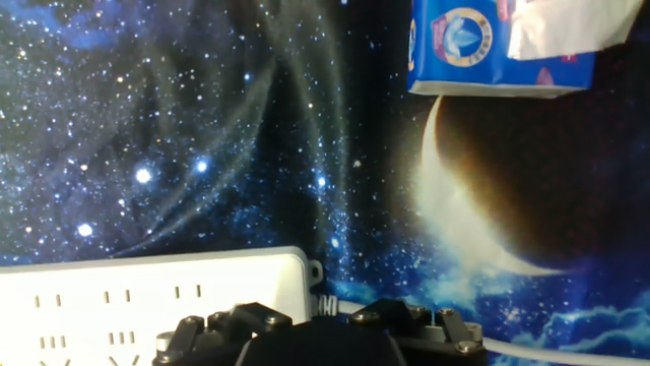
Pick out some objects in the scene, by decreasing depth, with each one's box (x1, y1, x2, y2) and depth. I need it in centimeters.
1. white power strip: [0, 247, 322, 366], 27.3 cm
2. blue tissue pack: [408, 0, 595, 98], 24.5 cm

